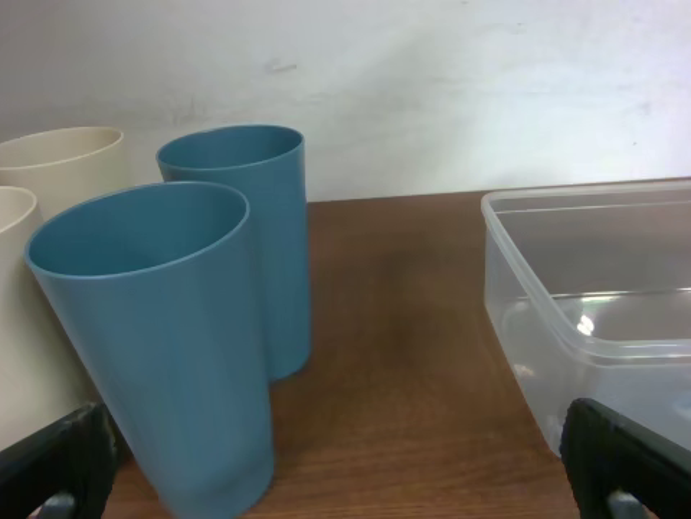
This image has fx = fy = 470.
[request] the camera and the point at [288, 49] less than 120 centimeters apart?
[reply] Yes
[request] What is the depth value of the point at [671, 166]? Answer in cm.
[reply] Estimated at 63.7 centimeters.
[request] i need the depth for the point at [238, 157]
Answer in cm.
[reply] It's 33.8 centimeters away.
